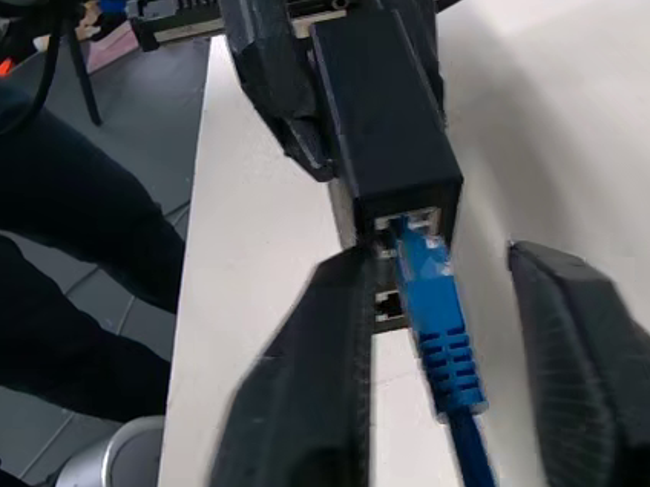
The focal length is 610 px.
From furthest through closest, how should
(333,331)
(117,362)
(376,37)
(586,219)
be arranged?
1. (117,362)
2. (586,219)
3. (376,37)
4. (333,331)

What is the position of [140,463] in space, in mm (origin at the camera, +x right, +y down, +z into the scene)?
(-105, 126, 368)

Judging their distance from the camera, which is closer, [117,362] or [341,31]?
[341,31]

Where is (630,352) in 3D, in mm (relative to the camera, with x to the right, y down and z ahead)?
(34, 12, 66)

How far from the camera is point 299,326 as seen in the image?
74 mm

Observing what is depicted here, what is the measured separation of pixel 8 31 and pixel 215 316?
6.03 inches

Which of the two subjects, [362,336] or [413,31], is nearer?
[362,336]

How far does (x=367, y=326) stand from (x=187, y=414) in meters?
0.212

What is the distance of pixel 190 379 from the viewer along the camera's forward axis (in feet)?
0.901

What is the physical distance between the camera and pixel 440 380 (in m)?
0.087

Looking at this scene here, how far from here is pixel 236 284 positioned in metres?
0.281

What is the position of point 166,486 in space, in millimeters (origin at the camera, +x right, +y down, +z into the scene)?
(-62, 96, 253)

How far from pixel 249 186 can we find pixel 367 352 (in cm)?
24.4

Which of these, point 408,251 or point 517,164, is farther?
point 517,164

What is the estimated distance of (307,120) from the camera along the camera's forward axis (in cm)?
11.5

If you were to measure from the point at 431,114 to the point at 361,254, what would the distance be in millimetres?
29

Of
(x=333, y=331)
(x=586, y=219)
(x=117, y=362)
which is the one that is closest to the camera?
(x=333, y=331)

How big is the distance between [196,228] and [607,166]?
0.195 metres

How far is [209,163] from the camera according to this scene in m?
0.332

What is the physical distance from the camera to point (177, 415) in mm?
272

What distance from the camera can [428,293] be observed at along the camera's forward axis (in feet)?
0.296

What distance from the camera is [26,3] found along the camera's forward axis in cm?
25.4

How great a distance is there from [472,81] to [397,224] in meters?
0.204
